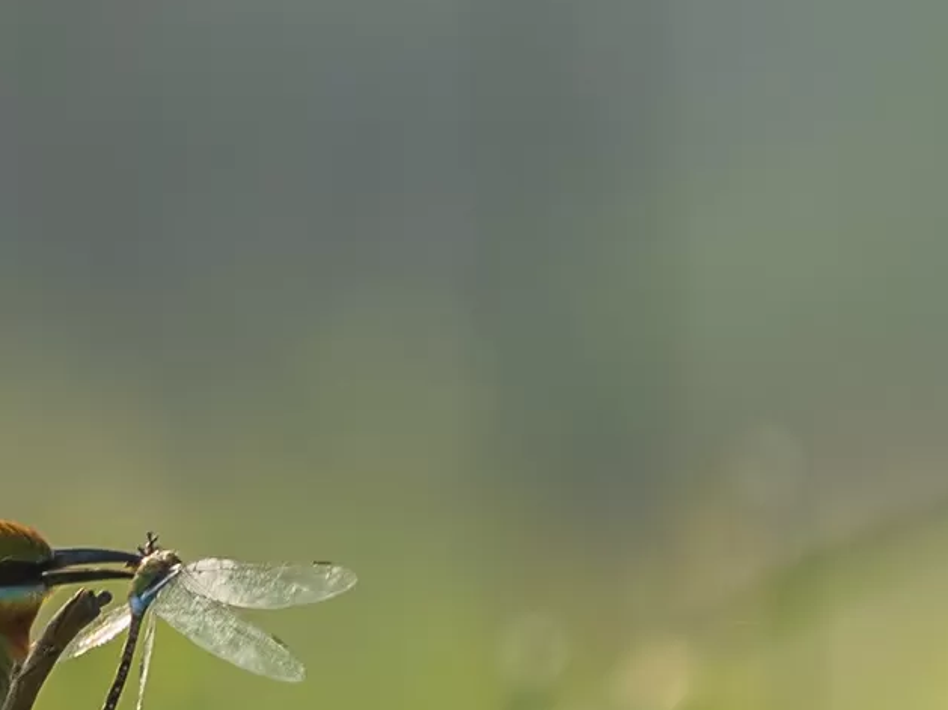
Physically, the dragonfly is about 73 millimetres in length.
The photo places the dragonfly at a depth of 829 millimetres.
